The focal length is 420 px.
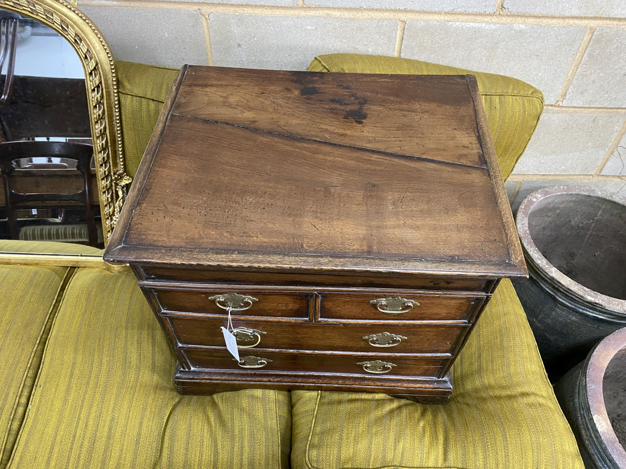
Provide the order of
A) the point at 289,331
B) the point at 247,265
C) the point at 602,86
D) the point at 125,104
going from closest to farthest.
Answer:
the point at 247,265, the point at 289,331, the point at 125,104, the point at 602,86

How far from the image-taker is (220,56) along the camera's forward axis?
51.4 inches

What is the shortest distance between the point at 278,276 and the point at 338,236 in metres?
0.13

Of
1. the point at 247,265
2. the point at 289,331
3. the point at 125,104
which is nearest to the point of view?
the point at 247,265

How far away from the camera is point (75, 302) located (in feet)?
3.77

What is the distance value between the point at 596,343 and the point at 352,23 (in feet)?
3.83

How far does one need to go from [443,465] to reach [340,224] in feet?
2.00

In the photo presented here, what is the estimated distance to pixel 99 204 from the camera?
1.26m

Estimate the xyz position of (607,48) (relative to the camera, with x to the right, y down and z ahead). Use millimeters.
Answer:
(899, -570, 1286)

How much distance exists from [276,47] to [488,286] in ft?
3.15

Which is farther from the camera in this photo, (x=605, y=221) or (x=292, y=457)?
(x=605, y=221)

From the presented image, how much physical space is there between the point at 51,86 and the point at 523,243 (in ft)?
4.59

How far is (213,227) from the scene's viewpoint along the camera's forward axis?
0.69 m

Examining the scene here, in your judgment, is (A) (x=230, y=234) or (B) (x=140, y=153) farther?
(B) (x=140, y=153)

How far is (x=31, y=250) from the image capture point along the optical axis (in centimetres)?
124

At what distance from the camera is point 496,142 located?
3.95 feet

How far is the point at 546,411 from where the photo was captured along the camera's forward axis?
968 millimetres

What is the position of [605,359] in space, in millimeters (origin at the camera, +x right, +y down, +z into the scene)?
(733, 314, 1057)

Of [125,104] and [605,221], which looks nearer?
[125,104]

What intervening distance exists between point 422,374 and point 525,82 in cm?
99

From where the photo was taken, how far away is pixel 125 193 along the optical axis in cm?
127

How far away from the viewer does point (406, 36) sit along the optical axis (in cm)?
126

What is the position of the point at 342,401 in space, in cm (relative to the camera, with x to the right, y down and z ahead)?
(7, 41, 104)
